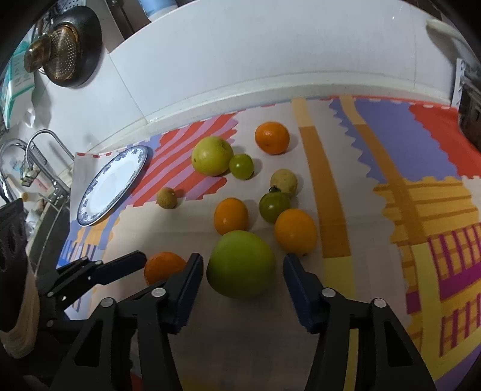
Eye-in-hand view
To grasp the big green apple near (241, 268), the gripper must open about 4.2 centimeters.
From the viewpoint of this photo, the plate is 32.7 centimeters away.
